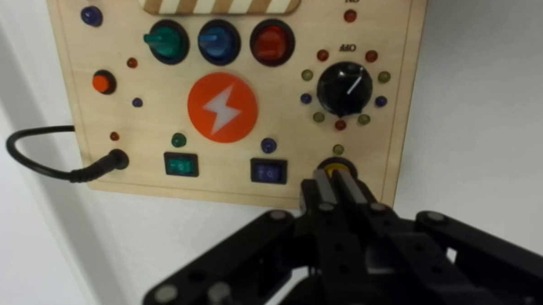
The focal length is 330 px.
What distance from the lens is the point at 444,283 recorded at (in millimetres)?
83

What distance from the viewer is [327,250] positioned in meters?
0.096

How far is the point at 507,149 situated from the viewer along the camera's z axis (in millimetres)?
186

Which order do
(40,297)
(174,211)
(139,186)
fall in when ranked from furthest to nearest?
(40,297) → (174,211) → (139,186)

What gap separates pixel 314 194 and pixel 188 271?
0.237 ft

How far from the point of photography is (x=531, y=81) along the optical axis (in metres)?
0.172

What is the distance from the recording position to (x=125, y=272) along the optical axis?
282mm

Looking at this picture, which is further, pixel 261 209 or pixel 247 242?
pixel 261 209

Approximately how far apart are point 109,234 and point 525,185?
291 millimetres

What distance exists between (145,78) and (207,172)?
64mm

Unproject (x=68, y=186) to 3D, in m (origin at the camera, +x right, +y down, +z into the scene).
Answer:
(-0.156, 0.026, 0.254)

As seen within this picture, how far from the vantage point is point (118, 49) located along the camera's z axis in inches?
7.23

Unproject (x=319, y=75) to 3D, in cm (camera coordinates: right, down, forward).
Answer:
(2.4, -3.9, 17.1)

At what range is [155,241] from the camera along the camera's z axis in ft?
0.862

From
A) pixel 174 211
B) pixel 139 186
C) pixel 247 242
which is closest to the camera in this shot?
pixel 247 242

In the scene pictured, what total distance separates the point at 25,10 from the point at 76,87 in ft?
0.235

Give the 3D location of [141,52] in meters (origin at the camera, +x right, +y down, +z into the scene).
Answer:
(-0.071, -0.055, 0.182)

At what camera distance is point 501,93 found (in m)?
0.177

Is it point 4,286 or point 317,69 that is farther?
point 4,286

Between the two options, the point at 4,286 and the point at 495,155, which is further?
the point at 4,286

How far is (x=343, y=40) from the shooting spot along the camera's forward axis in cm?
16.3

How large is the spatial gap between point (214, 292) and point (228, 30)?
5.05 inches

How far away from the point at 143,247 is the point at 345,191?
0.621 feet
